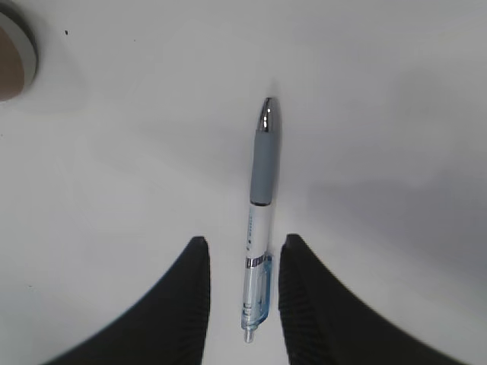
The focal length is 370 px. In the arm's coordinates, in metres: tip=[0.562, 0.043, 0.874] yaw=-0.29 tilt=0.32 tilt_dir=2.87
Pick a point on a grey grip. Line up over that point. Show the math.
Grey grip: at (264, 170)
Going straight down, the gripper lands at: (288, 154)
Gap right in the image ≈ -0.010 m
Gap up in the image ≈ -0.006 m
Image right, in the arm's axes = (cos(yaw), sin(yaw)) = (cos(-0.29), sin(-0.29)) = (0.958, -0.286)
Image up, in the arm's axes = (-sin(yaw), cos(yaw)) = (0.286, 0.958)
Move = gap right * image right + gap up * image up = -0.010 * (0.958, -0.286) + (-0.006) * (0.286, 0.958) = (-0.011, -0.003) m
New position = tip + move = (0.562, 0.043) + (-0.011, -0.003) = (0.551, 0.040) m
Length of the move = sqrt((-0.011)^2 + (-0.003)^2) = 0.011 m
Lined up before the move (within 0.02 m)? 0.011 < 0.02, so yes
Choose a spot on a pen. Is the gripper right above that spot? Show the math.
Pen: at (266, 146)
Going straight down, the gripper lands at: (288, 154)
Gap right in the image ≈ -0.009 m
Gap up in the image ≈ 0.007 m
Image right, in the arm's axes = (cos(yaw), sin(yaw)) = (cos(-0.29), sin(-0.29)) = (0.958, -0.286)
Image up, in the arm's axes = (-sin(yaw), cos(yaw)) = (0.286, 0.958)
Move = gap right * image right + gap up * image up = -0.009 * (0.958, -0.286) + 0.007 * (0.286, 0.958) = (-0.007, 0.009) m
New position = tip + move = (0.562, 0.043) + (-0.007, 0.009) = (0.555, 0.052) m
Length of the move = sqrt((-0.007)^2 + 0.009^2) = 0.011 m
Lined up (within 0.02 m)? 0.011 < 0.02, so yes
